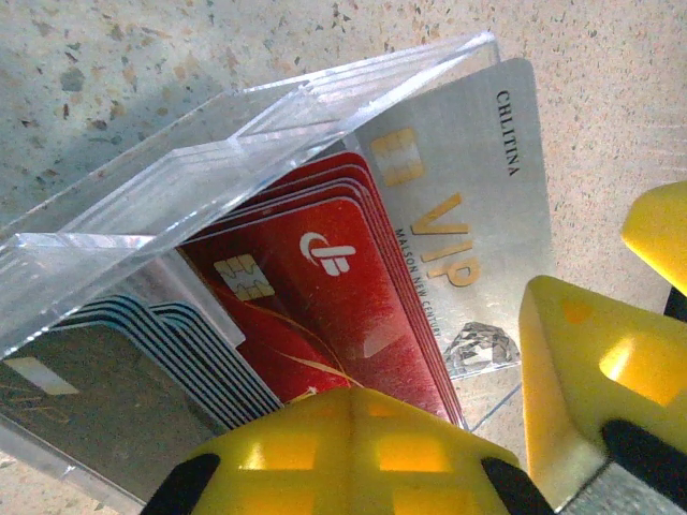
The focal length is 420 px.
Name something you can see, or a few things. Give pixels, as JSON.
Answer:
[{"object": "clear box", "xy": [160, 194]}]

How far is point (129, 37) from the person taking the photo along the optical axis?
9.3cm

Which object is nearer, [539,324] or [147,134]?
[539,324]

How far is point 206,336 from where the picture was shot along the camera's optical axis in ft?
0.219

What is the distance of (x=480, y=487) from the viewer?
56mm

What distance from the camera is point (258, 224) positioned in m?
0.072

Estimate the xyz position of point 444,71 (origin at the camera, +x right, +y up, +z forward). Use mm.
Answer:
(18, 33, 75)

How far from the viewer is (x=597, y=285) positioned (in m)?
0.345

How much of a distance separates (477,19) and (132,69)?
0.134 m

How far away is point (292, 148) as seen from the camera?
0.218 feet

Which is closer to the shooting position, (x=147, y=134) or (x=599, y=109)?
(x=147, y=134)

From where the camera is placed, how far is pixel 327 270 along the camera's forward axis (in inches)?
3.03

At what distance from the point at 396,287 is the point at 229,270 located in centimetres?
3.2

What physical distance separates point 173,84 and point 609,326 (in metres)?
0.106

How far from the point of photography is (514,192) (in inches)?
3.46

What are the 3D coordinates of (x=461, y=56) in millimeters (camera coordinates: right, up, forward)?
(20, 35, 72)

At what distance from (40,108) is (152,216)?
46mm

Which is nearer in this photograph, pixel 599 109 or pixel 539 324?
pixel 539 324
